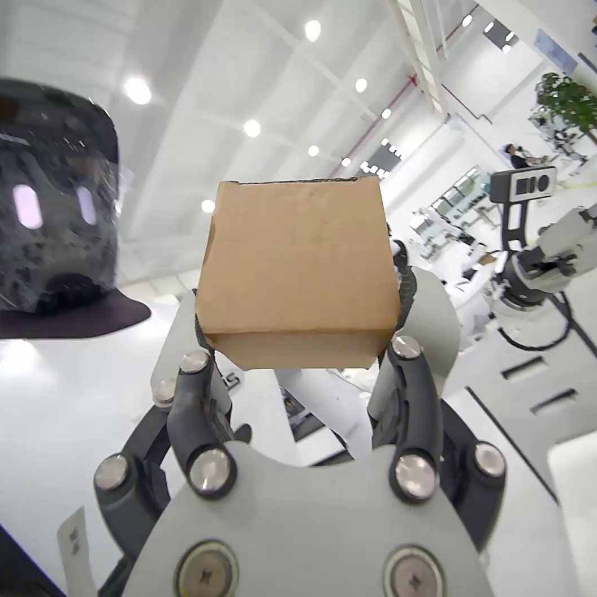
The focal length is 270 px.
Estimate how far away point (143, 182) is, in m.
3.73
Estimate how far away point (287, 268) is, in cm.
10.9
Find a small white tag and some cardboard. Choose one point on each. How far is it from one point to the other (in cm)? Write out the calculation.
Small white tag: at (72, 533), depth: about 14.5 cm
Cardboard: at (298, 282), depth: about 10.7 cm
Offset across the image: about 20.2 cm
Depth offset = 14.5 - 10.7 = 3.8 cm
Straight-line distance = sqrt(offset across the image^2 + depth offset^2) = sqrt(20.2^2 + 3.8^2) = 20.6 cm
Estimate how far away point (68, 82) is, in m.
2.55
